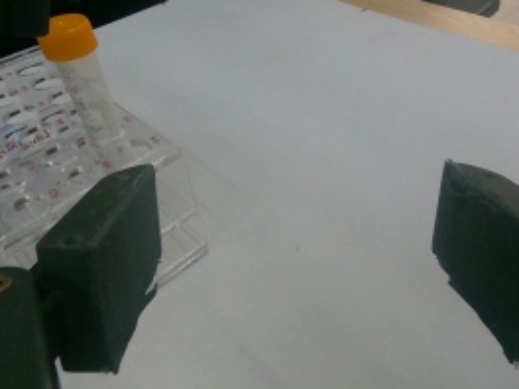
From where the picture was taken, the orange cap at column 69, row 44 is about 16.3 centimeters away.
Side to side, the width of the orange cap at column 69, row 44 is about 2.0 centimeters.
